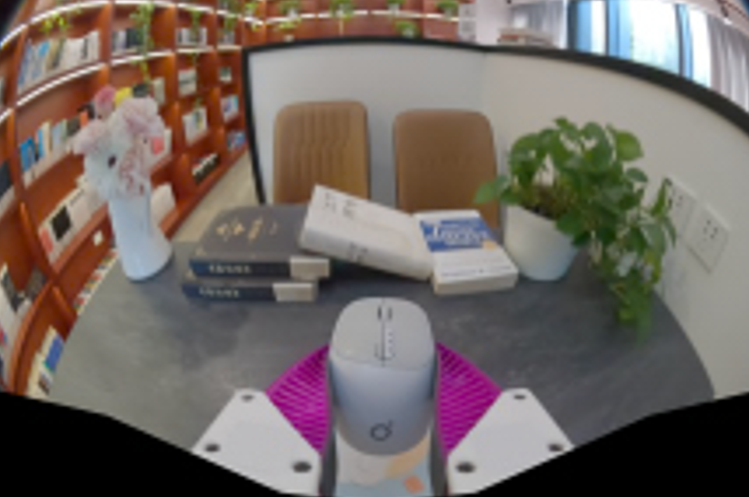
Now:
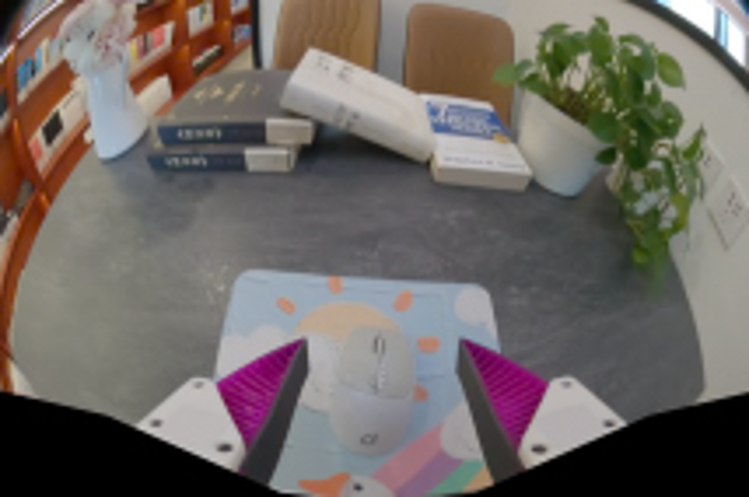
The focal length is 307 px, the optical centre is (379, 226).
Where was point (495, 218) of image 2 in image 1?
[491, 317]
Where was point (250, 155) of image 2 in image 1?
[277, 288]
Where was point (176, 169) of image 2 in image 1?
[211, 299]
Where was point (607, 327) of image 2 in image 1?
[600, 382]
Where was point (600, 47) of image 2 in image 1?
[560, 153]
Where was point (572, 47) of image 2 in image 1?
[537, 157]
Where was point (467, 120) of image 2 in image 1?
[458, 233]
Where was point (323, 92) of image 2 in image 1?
[335, 232]
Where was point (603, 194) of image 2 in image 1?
[585, 269]
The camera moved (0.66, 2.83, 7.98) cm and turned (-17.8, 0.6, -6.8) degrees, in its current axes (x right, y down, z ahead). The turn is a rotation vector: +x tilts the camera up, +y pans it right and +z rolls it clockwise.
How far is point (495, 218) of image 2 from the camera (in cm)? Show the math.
Same point in image 1: (491, 317)
Lens distortion: too large to triangulate
Depth ≈ 36.7 cm
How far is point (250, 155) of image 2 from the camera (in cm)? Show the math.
Same point in image 1: (277, 288)
Lens distortion: too large to triangulate
Depth ≈ 36.3 cm
